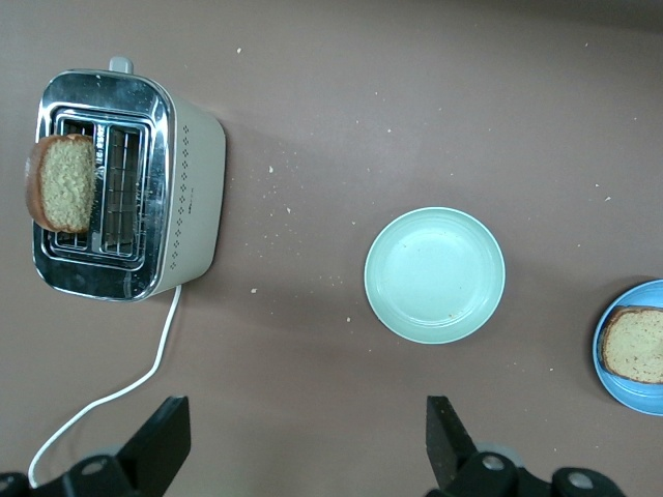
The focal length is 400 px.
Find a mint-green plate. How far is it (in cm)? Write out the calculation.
Pixel: (433, 273)
Opposite edges: (365, 275), (505, 275)
Span in pixels = 505 − 365 = 140 px
True span ≈ 19.8 cm
Depth = focal length × true span / span in pixels = 400 × 19.8 / 140 = 56.6 cm
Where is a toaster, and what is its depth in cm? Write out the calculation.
Pixel: (148, 242)
Opposite edges: (125, 301), (133, 74)
Span in pixels = √((133 − 125)² + (301 − 74)²) = 227 px
True span ≈ 24.2 cm
Depth = focal length × true span / span in pixels = 400 × 24.2 / 227 = 42.6 cm
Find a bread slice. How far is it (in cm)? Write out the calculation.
Pixel: (60, 161)
Opposite edges: (60, 136), (60, 231)
Span in pixels = 231 − 136 = 95 px
True span ≈ 9.8 cm
Depth = focal length × true span / span in pixels = 400 × 9.8 / 95 = 41.3 cm
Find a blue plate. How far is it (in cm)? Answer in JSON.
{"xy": [643, 398], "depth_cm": 57.9}
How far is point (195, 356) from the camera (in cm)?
63.6
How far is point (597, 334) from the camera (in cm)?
56.7
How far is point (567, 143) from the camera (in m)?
0.56
